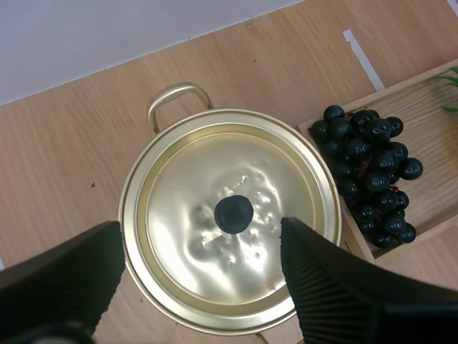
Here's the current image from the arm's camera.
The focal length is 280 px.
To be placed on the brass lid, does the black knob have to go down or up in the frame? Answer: Down
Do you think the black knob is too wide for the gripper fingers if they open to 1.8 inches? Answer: No
